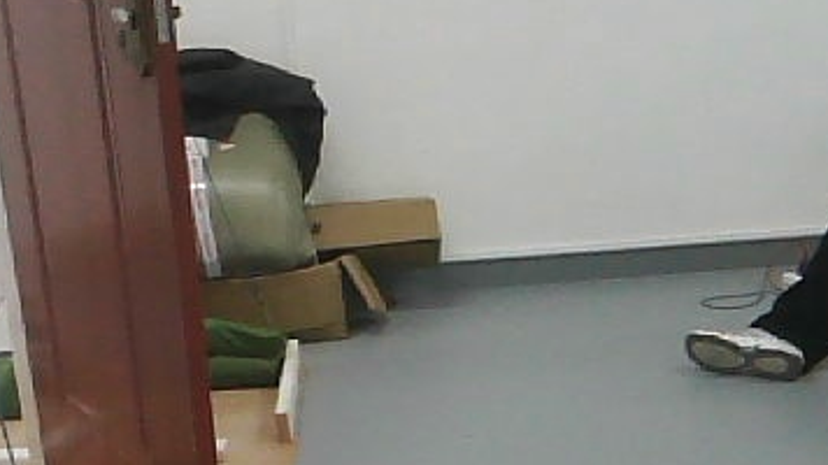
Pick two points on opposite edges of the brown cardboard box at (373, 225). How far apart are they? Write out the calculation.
Physical size ≈ 22.3 cm
Edge pixels: (372, 200), (375, 267)
Apparent size = √((375 - 372)² + (267 - 200)²) = 67 px
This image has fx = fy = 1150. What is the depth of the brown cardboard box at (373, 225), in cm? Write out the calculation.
Distance = focal length × physical size / apparent size = 1150 × 22.3 / 67 = 382.8 cm
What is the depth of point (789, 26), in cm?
372.2
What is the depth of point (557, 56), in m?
3.810
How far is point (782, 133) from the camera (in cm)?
384.1
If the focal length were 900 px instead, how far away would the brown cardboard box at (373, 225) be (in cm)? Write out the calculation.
Distance = focal length × physical size / apparent size = 900 × 22.3 / 67 = 299.6 cm
